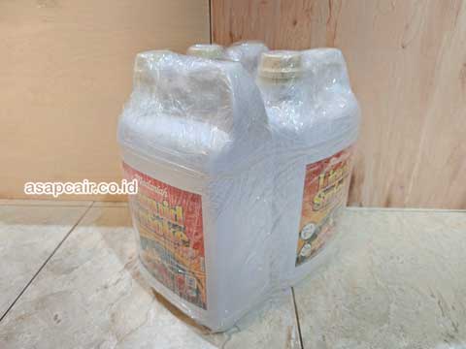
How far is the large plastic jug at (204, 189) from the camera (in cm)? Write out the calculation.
Edges: (194, 56), (209, 328)
True size ≈ 36.0 cm
Size in pixels = √((209 - 194)² + (328 - 56)²) = 272 px
Focal length ≈ 310 px
Distance = focal length × true size / size in pixels = 310 × 36.0 / 272 = 41.0 cm
